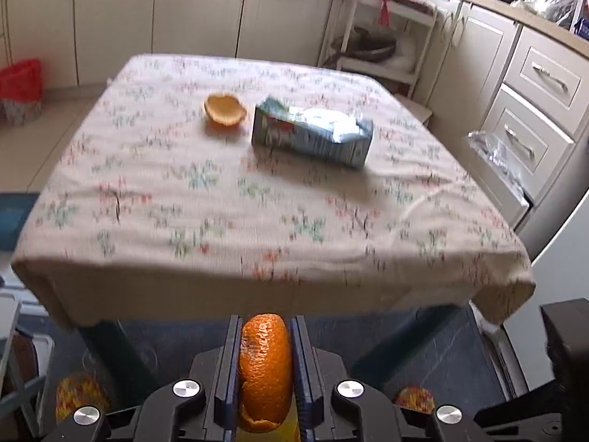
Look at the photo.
The distance from the crushed blue carton near (312, 136) to the flowered table near (211, 215) is 138 millimeters.
Between the small red bin and the flowered table, the one more in the foreground is the flowered table.
Physically, the crushed blue carton is about 122 millimeters in length.
